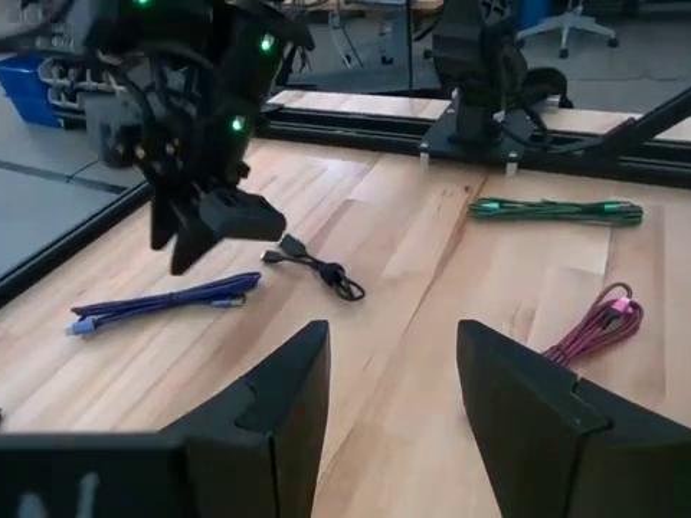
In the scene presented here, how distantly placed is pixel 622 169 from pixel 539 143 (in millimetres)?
99

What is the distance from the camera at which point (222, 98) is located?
326 millimetres

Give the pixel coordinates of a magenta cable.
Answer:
[595, 323]

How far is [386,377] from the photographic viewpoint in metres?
0.346

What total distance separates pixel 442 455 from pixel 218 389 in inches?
6.84

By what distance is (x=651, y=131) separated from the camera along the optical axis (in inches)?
18.11

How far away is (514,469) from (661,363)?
32.0 cm

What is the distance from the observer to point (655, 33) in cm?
342.2

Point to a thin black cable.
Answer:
[317, 266]

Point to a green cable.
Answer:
(553, 212)

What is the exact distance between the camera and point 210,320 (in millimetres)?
417

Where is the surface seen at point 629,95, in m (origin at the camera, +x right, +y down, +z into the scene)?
(1.660, -0.953, 2.666)

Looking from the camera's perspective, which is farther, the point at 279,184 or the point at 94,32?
the point at 279,184

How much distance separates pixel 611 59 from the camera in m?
3.117

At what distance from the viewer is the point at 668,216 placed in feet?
1.481

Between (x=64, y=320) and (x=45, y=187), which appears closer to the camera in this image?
(x=64, y=320)

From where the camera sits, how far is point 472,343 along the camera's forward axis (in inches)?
3.68

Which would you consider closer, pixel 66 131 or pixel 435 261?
pixel 435 261

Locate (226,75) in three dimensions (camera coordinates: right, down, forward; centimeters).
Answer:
(-8.1, -12.6, 32.1)

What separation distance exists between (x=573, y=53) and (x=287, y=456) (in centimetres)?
393.5
